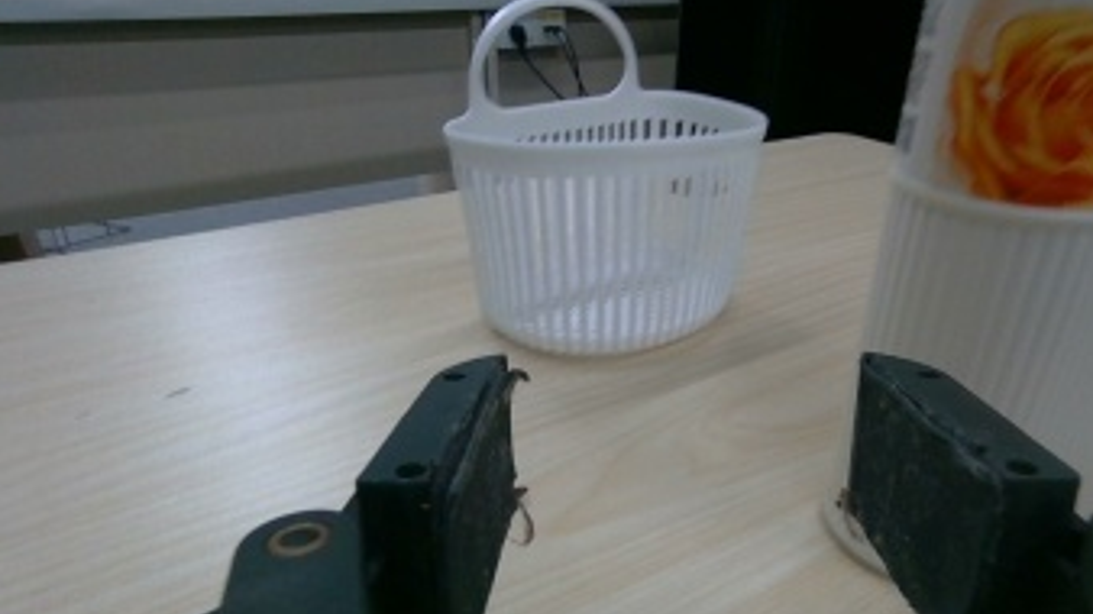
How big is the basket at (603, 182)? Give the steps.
Actual span ≈ 15.8 cm
Edge pixels: (561, 350), (625, 29)
Span in the image = √((625 - 561)² + (350 - 29)²) = 327 px
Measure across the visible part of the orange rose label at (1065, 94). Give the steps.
Actual span ≈ 3.7 cm
Edge pixels: (1065, 11), (1065, 205)
Span in the image = 205 - 11 = 194 px
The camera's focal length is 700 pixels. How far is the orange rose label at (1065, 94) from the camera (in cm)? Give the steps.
Depth = focal length × actual span / span in the image = 700 × 3.7 / 194 = 13.4 cm
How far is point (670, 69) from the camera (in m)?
1.91
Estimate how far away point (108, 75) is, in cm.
129.7
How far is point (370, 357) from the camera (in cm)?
32.2
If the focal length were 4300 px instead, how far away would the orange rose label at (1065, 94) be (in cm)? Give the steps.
Depth = focal length × actual span / span in the image = 4300 × 3.7 / 194 = 82.0 cm
